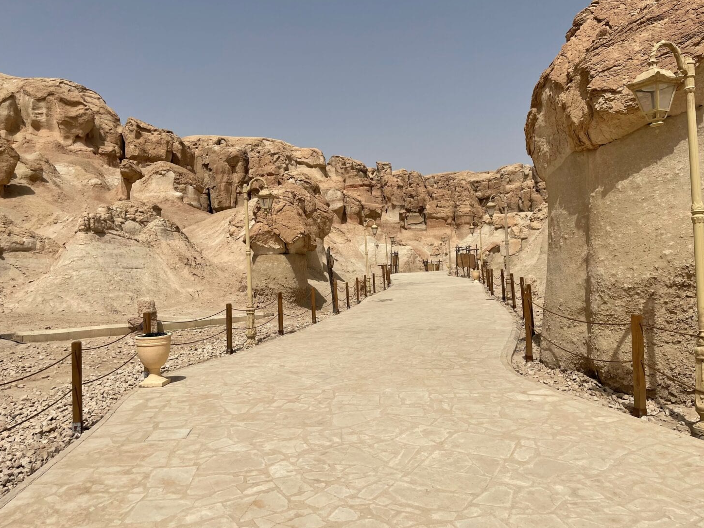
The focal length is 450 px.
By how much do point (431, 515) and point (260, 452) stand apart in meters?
1.99

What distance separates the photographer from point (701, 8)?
5985 mm

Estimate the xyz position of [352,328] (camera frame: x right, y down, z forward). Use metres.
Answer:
(0.03, 1.98, 13.87)

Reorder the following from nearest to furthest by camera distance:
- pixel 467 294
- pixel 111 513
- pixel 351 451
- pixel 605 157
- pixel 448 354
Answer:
pixel 111 513
pixel 351 451
pixel 605 157
pixel 448 354
pixel 467 294

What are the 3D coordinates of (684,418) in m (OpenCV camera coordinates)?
(4.05, 1.88, 5.51)

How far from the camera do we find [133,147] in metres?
48.4

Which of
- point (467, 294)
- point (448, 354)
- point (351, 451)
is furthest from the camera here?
point (467, 294)

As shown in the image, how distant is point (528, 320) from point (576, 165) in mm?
3149

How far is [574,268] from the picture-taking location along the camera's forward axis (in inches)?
313

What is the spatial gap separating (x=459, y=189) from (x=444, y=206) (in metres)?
4.09

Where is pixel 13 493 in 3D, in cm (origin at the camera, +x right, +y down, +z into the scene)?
(-295, 200, 397)

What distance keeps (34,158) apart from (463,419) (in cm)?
4275

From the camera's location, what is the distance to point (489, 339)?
10821mm

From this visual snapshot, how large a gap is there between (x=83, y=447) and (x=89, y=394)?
4.61 m

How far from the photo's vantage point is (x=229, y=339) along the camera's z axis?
1072 centimetres

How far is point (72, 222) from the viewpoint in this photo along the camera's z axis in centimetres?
2570

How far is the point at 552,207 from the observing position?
8.93 meters

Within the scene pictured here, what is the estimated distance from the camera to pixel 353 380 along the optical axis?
7.55 m

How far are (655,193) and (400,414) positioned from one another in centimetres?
466

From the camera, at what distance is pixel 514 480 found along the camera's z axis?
3886 millimetres

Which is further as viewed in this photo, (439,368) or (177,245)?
(177,245)

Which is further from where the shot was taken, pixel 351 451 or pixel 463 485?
pixel 351 451

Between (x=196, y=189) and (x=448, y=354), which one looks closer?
(x=448, y=354)
